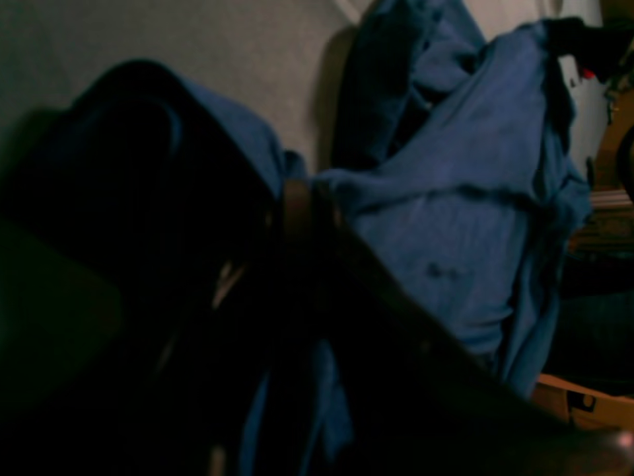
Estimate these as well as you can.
Q: Estimate how far the spot at pixel (468,35) lies from the spot at pixel (135,32) in the physical scene. Round it.
A: approx. 25 cm
Q: What's farther from the viewpoint: the spot at pixel (14,370) or the spot at pixel (623,320)?
A: the spot at pixel (623,320)
Q: Check: the spot at pixel (135,32) nearer than 4.8 cm to camera?
A: no
Q: I want to know how far the spot at pixel (523,346) is from the camera. Round it.
A: approx. 31 cm
Q: The spot at pixel (169,31) — depth? Round it.
A: approx. 10 cm
Q: Looking at this photo, what's the depth of the spot at pixel (367,41)? Round it.
A: approx. 17 cm
Q: From the camera, how far is the spot at pixel (468,35)? Round it.
A: approx. 26 cm
Q: Any idea how far the spot at pixel (14,370) is from the spot at pixel (169,31)? Round it.
A: approx. 10 cm
